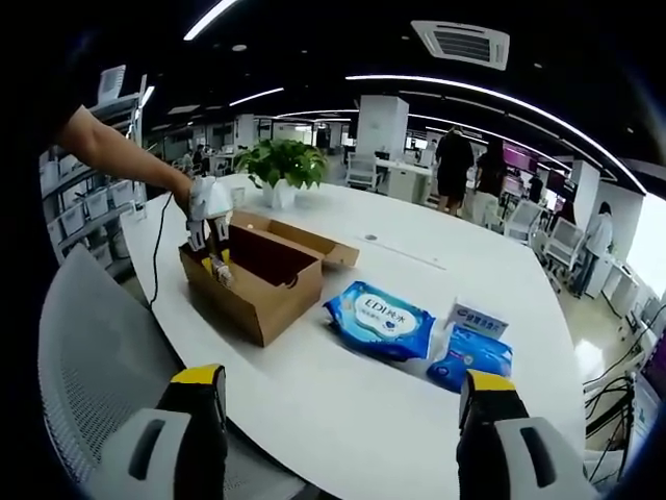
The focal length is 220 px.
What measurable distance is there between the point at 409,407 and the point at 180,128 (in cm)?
715.9

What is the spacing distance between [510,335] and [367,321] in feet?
1.073

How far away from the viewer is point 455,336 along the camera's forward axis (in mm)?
289

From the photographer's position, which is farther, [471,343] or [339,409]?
[471,343]

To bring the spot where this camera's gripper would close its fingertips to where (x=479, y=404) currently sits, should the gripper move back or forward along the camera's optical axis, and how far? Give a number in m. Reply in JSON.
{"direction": "back", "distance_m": 0.062}

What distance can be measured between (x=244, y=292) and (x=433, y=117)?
6.649 metres

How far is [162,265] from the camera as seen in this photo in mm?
470

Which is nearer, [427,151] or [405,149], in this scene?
[427,151]

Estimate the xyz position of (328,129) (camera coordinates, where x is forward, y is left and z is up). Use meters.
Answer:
(5.274, 0.398, 3.868)

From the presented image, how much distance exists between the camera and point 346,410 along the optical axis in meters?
0.243

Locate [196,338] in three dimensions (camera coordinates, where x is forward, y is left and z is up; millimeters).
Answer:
(306, 253, -121)

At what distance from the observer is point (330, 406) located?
247 mm

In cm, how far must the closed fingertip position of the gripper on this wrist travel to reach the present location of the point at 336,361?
20.3

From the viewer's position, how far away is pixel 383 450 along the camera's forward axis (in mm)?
196

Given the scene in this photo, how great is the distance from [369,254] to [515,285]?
0.474 m

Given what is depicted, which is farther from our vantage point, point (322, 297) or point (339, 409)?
point (322, 297)

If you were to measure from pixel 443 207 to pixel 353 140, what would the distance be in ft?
12.641

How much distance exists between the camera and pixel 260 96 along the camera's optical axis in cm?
430.3

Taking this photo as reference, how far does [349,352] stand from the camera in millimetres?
328

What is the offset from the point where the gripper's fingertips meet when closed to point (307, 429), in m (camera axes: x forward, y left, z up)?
(0.088, 0.054, -0.143)

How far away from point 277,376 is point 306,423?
0.083 m

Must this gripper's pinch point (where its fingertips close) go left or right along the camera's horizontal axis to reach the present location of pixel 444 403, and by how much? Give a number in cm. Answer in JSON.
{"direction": "right", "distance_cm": 13.6}

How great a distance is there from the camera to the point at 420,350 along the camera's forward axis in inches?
11.56

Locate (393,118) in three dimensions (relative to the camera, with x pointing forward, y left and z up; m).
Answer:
(4.531, -1.298, 3.795)

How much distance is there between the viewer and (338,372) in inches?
11.62

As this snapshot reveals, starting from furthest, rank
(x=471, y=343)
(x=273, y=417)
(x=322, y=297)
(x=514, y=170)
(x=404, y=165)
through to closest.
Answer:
(x=404, y=165)
(x=514, y=170)
(x=322, y=297)
(x=471, y=343)
(x=273, y=417)

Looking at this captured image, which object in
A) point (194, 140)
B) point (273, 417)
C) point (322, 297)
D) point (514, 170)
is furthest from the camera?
point (194, 140)
